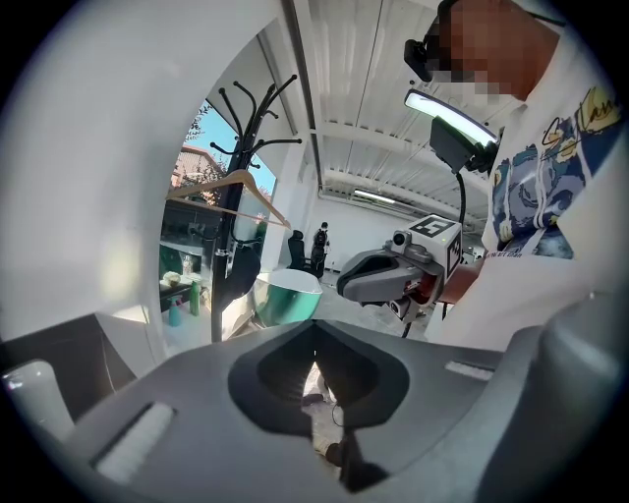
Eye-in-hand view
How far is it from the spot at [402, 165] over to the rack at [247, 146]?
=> 282.9 cm
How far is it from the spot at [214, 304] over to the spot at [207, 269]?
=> 87.2 cm
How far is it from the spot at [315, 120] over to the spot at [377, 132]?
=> 90.9 cm
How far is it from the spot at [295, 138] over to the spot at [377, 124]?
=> 116.0 cm
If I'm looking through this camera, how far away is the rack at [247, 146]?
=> 46.0 cm
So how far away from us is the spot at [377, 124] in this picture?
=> 156.5 cm
